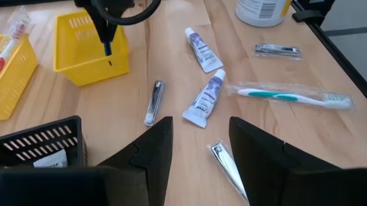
Say whether the teal toothbrush @ 285,96 is less than 58 centimetres from the pincer tips.
Yes.
